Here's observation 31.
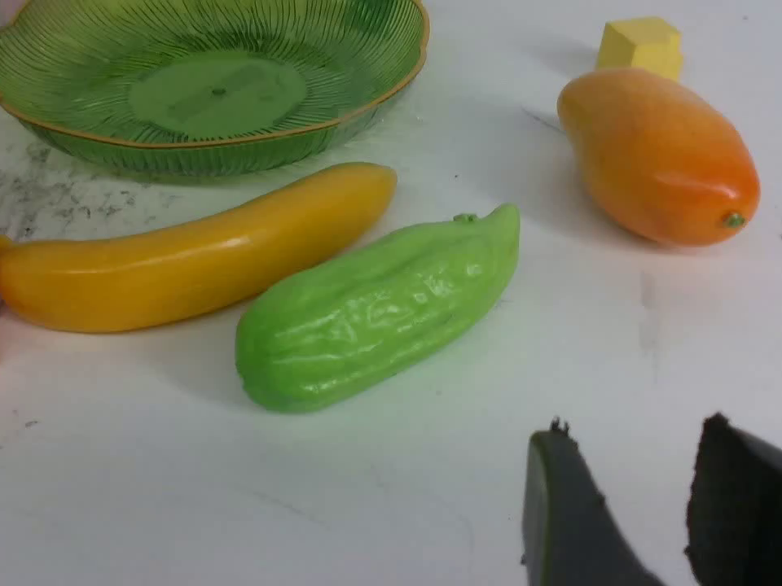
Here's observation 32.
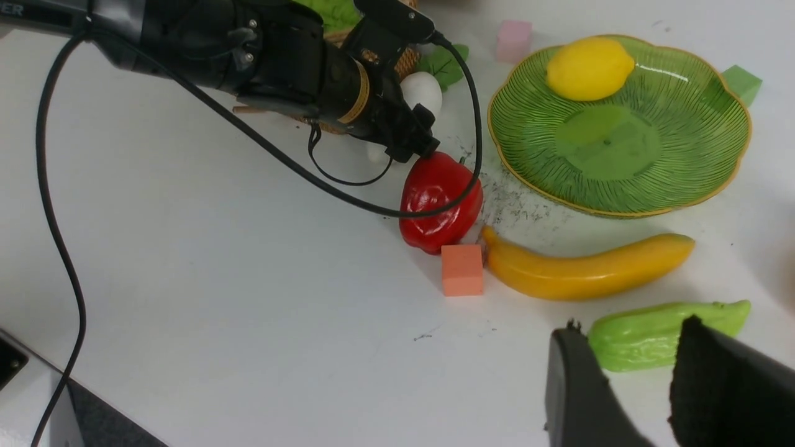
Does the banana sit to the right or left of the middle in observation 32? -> right
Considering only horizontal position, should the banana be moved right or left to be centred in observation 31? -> right
